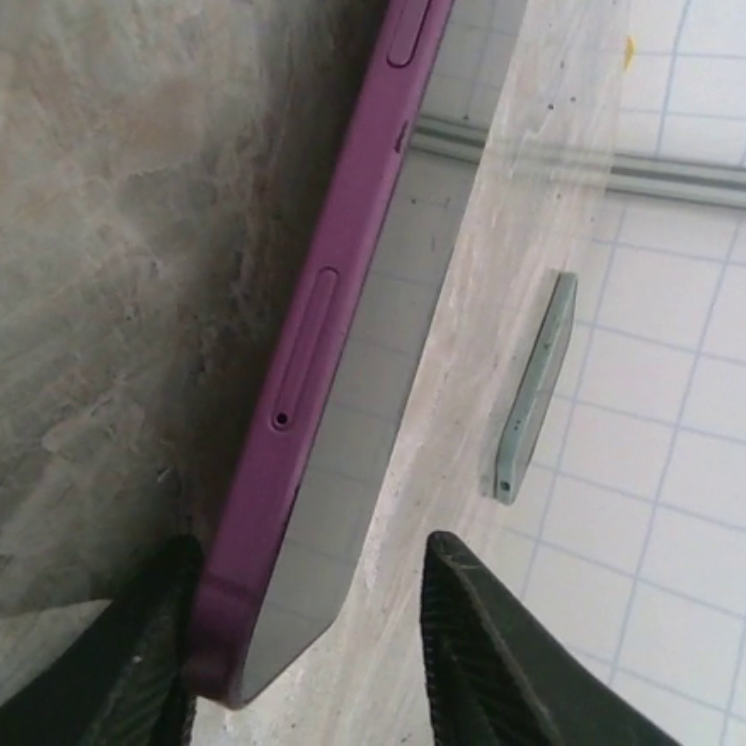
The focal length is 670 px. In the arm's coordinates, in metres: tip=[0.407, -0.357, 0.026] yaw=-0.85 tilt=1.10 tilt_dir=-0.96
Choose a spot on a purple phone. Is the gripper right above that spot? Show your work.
Purple phone: at (264, 591)
Spot straight below the gripper: (213, 527)
Offset right in the picture ≈ -0.014 m (as if seen from straight overhead; perspective puts the point's pixel right of the landing spot)
Offset up in the picture ≈ 0.013 m (as if seen from straight overhead; perspective puts the point's pixel below the landing spot)
Picture right, in the arm's axes = (cos(yaw), sin(yaw)) = (cos(-0.85), sin(-0.85)) = (0.660, -0.751)
Picture up, in the arm's axes = (-sin(yaw), cos(yaw)) = (0.751, 0.660)
Move = offset right * picture right + offset up * picture up = -0.014 * (0.660, -0.751) + 0.013 * (0.751, 0.660) = (0.001, 0.019) m
Target = tip + move = (0.407, -0.357) + (0.001, 0.019) = (0.408, -0.338) m
Length of the move = sqrt(0.001^2 + 0.019^2) = 0.019 m
Lined up (within 0.02 m)? 0.019 < 0.02, so yes
